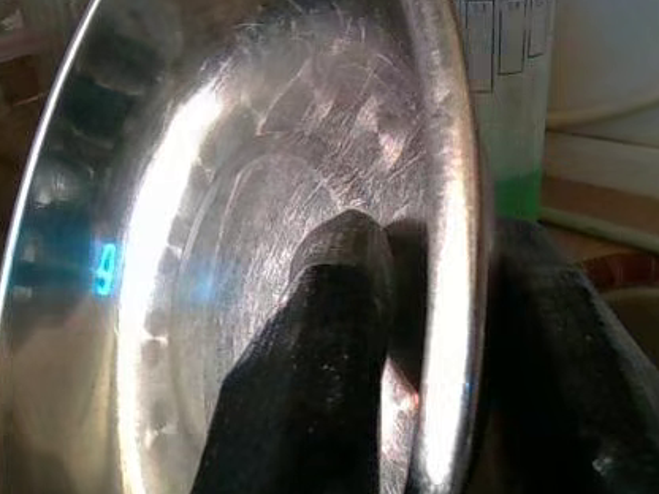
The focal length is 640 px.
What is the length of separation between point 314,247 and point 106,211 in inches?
5.14

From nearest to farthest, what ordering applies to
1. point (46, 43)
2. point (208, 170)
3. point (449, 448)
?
point (449, 448), point (208, 170), point (46, 43)

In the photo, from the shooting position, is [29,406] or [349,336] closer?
[349,336]

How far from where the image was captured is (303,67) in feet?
0.49

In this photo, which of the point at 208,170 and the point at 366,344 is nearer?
the point at 366,344

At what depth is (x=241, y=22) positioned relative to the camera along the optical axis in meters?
0.16

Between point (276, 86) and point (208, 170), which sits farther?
point (208, 170)

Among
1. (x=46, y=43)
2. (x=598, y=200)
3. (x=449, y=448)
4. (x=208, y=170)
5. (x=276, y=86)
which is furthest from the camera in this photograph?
(x=598, y=200)

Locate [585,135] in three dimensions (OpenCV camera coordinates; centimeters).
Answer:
(17.7, -7.7, 42.3)

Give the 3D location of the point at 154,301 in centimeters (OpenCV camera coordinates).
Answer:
(-5.2, 1.6, 19.6)

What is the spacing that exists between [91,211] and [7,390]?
5.6 centimetres

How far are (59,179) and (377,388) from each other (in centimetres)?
15.7

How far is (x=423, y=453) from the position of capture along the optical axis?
0.06m

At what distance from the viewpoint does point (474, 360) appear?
63 millimetres

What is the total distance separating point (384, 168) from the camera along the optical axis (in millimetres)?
125

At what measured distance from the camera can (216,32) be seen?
0.545 ft

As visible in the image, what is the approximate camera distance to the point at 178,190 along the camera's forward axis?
0.624 ft

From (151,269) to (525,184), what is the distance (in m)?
0.17

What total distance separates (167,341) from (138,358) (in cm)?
1.2

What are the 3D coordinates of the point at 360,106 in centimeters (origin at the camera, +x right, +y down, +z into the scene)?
(0.7, -3.0, 13.3)

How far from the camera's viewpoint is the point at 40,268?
197mm

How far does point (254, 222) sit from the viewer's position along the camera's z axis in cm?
16.7
